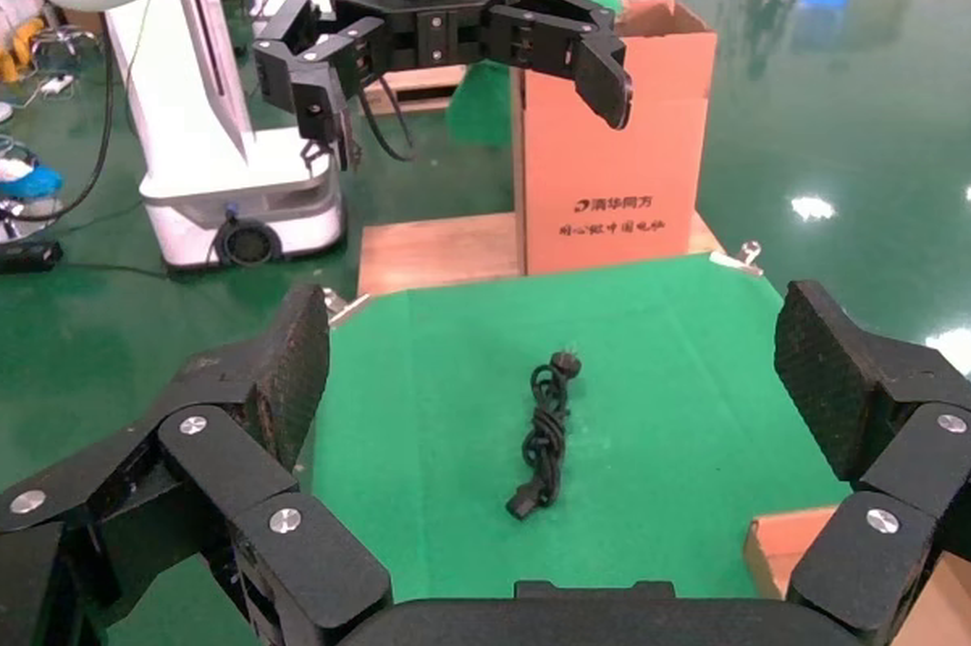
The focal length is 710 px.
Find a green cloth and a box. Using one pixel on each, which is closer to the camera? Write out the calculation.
Green cloth: at (695, 456), depth ≈ 69.6 cm
Box: at (605, 180), depth ≈ 151.2 cm
Depths: 69.6 < 151.2
Closer to the camera: green cloth
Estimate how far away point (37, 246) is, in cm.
218.7
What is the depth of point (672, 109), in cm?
143.0
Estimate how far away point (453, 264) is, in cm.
198.7
